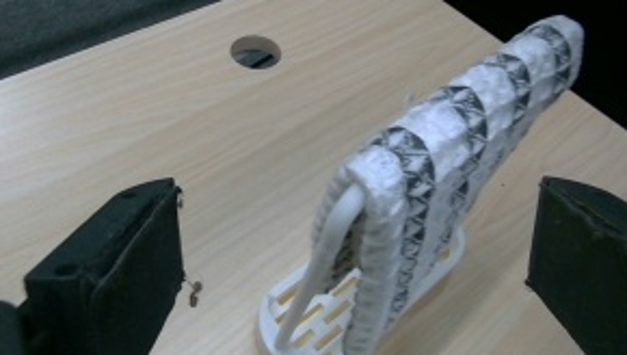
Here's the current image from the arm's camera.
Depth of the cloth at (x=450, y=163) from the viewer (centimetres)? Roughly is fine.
That's 16 centimetres.
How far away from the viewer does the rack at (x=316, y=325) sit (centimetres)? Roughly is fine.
Around 29 centimetres.
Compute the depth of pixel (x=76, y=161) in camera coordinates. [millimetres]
350 millimetres.
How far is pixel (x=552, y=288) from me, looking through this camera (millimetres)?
The camera is 86 millimetres from pixel (x=552, y=288).
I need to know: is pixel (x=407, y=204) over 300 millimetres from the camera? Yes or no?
no
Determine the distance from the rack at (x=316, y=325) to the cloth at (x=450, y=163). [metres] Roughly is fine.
About 0.18 metres.
